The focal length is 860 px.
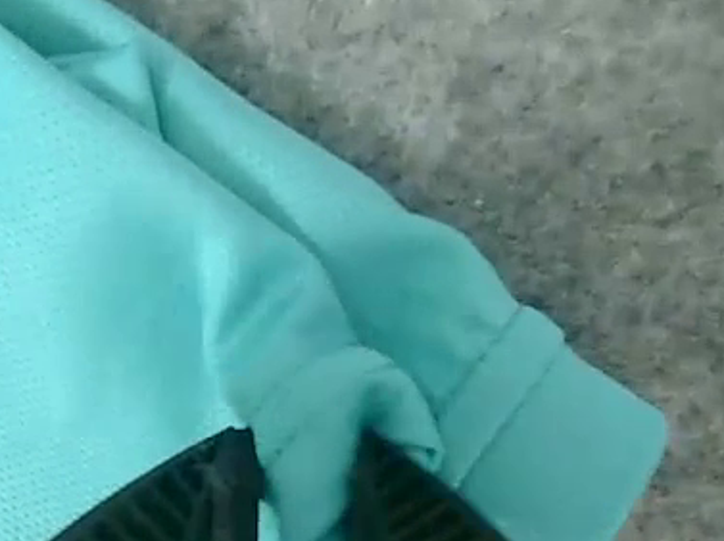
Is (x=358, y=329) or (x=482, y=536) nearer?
(x=482, y=536)

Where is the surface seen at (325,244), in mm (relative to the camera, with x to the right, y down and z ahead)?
(-5, -4, 124)

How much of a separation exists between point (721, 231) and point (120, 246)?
0.09m

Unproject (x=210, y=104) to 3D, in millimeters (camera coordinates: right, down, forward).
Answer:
(-21, -23, 120)

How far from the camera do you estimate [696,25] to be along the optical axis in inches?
5.07

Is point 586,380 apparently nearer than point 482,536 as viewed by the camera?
No

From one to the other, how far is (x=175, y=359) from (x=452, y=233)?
0.04 m

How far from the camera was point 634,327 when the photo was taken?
0.470ft

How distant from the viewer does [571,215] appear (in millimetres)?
137

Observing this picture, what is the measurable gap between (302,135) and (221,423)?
0.04 meters

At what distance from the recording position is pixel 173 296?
0.404 ft

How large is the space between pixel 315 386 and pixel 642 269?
5.6 centimetres

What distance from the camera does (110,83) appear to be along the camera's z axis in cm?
11.7

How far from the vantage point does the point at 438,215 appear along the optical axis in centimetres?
13.5

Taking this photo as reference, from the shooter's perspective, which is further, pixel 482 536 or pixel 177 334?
pixel 177 334

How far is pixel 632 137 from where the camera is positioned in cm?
13.3

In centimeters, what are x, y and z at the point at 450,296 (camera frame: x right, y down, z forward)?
(1.3, 0.4, 12.5)

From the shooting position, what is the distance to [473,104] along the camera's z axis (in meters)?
0.13

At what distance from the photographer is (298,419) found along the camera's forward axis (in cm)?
12.4

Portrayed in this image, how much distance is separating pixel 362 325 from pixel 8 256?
5.2 centimetres

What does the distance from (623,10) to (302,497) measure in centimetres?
8.3
